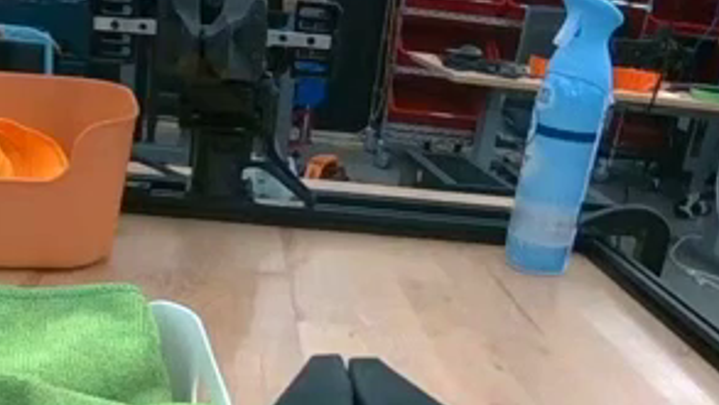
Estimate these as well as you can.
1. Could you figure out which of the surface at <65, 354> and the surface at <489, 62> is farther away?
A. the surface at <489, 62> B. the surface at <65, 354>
A
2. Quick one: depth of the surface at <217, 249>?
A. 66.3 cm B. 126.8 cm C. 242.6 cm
A
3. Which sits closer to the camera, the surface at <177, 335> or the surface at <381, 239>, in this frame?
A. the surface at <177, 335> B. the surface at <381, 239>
A
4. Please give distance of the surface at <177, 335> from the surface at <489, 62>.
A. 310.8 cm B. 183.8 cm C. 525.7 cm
A
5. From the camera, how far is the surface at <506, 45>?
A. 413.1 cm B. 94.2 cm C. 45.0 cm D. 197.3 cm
A
